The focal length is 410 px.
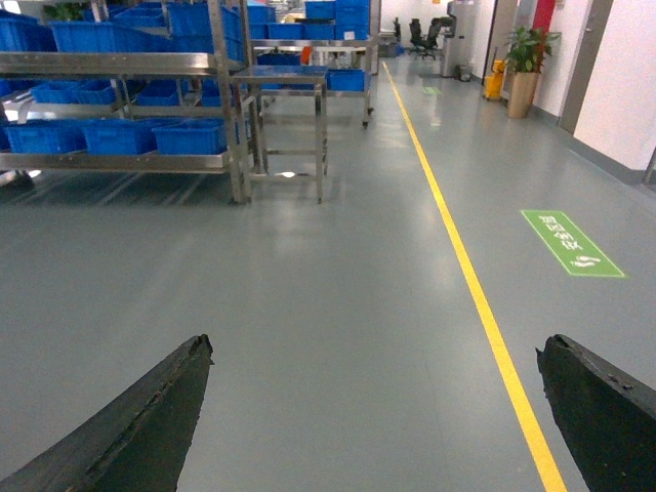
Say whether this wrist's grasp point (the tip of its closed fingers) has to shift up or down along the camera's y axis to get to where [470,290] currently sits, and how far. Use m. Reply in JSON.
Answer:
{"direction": "down", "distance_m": 0.132}

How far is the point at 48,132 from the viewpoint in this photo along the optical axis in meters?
2.351

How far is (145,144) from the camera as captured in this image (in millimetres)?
2515

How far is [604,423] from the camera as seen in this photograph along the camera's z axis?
0.080 m

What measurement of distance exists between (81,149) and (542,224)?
2.836m

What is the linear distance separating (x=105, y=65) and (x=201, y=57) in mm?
522

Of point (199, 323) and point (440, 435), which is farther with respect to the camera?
point (199, 323)

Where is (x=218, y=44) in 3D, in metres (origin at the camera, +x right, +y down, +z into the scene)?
(-0.617, -1.126, 2.177)

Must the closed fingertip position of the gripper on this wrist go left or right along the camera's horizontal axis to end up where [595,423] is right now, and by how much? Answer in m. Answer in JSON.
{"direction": "right", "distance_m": 0.043}

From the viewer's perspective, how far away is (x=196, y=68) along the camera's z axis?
83.93 inches

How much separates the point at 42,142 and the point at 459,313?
247.6 cm

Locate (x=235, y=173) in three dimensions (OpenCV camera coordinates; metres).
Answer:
(-0.618, -0.511, 2.549)

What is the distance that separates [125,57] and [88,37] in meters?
0.235

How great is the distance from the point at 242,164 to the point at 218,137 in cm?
21.1

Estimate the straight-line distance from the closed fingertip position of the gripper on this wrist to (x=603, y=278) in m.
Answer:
2.223

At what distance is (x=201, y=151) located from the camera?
2.381 m

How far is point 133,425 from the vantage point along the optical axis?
6.8 cm

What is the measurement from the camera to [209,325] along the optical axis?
1638mm

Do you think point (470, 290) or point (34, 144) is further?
point (34, 144)

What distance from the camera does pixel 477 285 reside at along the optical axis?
1876 millimetres

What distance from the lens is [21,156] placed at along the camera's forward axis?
239.0 centimetres

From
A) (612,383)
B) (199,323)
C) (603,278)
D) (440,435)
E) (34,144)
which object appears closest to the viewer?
(612,383)

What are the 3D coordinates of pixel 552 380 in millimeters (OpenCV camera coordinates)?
(51, 29, 96)

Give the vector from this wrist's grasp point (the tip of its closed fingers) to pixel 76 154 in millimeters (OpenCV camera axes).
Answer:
(-1525, -622, 2302)

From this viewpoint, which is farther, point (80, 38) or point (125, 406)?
point (80, 38)

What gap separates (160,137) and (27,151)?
79.9 cm

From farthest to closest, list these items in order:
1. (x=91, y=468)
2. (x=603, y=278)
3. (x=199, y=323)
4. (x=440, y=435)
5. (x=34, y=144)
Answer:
(x=34, y=144) → (x=603, y=278) → (x=199, y=323) → (x=440, y=435) → (x=91, y=468)
